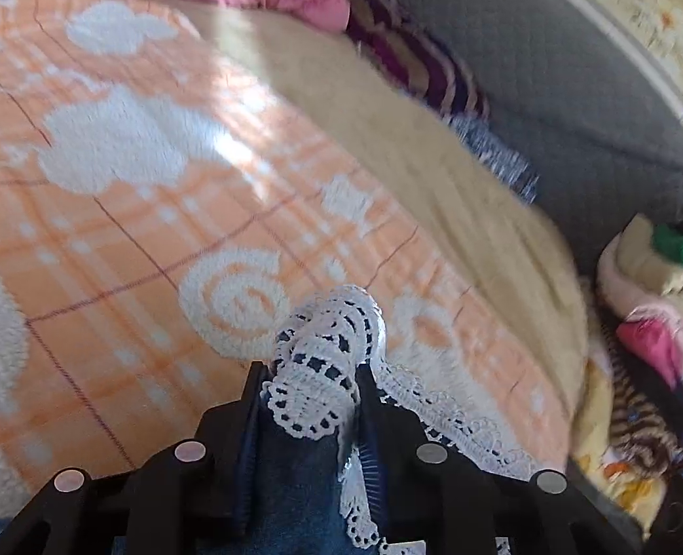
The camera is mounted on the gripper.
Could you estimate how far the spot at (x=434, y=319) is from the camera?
Roughly 300 millimeters
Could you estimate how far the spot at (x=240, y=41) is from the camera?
Roughly 452 millimeters
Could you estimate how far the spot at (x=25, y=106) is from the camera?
Roughly 168 millimeters
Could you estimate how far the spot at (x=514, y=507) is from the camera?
Roughly 64 millimeters
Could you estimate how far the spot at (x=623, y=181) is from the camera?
Roughly 949 millimeters
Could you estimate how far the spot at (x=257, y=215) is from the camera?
Roughly 240 millimeters
